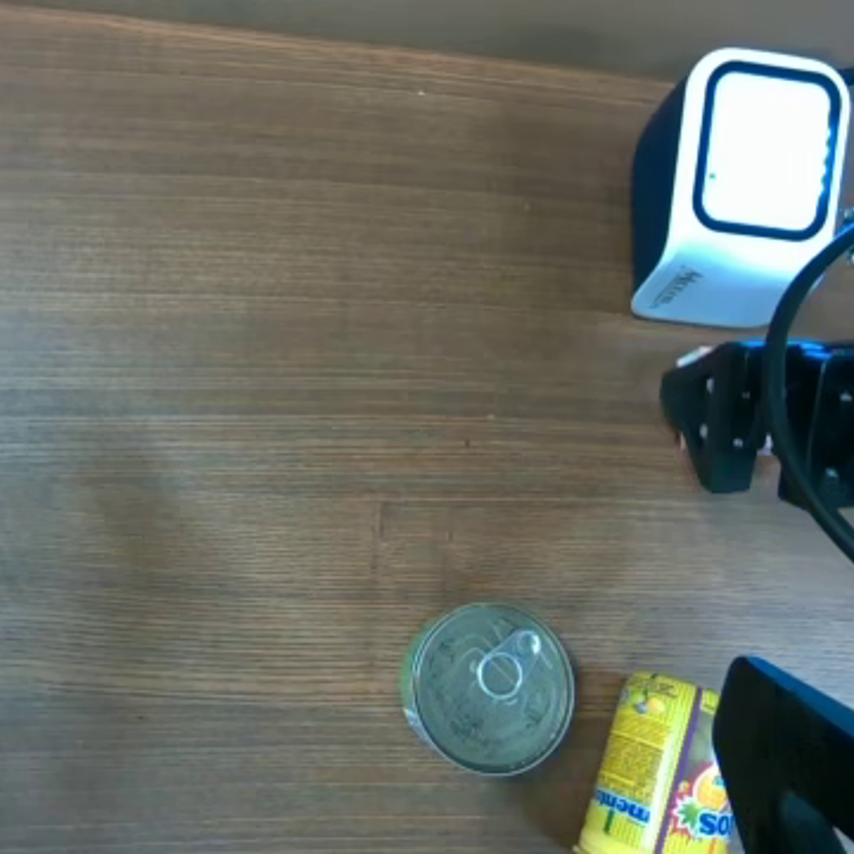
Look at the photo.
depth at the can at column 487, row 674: 348 mm.
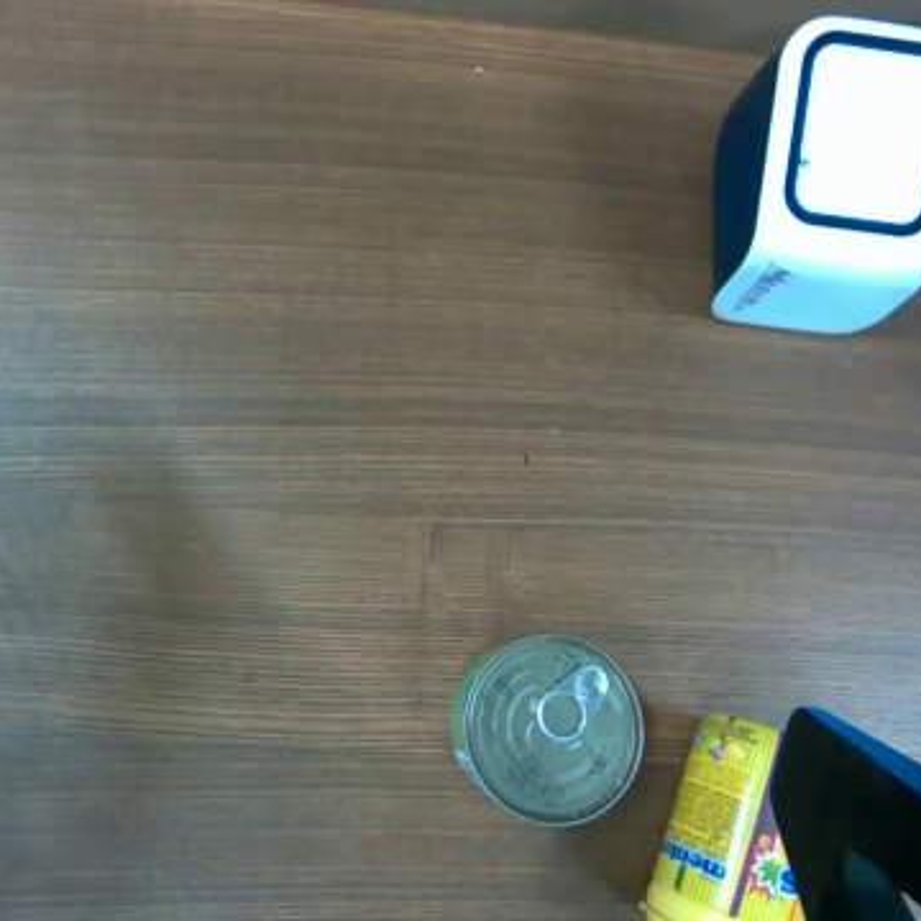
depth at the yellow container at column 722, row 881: 313 mm.
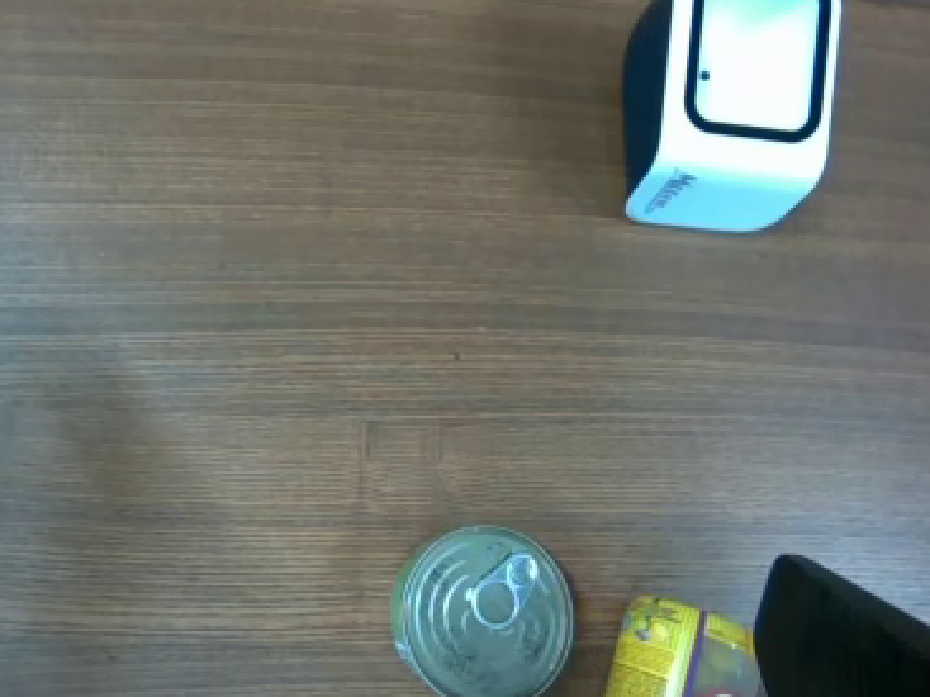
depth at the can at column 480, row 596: 352 mm.
